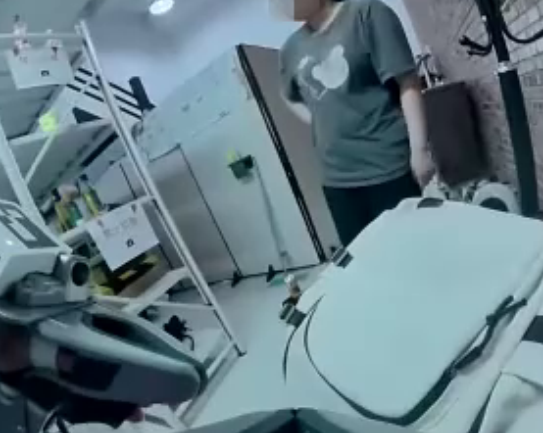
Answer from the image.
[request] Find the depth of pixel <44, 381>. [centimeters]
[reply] 13.7
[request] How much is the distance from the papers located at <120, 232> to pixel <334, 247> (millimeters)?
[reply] 1699
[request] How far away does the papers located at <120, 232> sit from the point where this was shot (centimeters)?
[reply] 119.3
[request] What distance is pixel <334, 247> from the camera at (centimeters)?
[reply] 242.1
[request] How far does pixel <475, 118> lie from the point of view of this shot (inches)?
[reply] 84.1
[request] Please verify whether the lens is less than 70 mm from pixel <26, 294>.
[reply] no
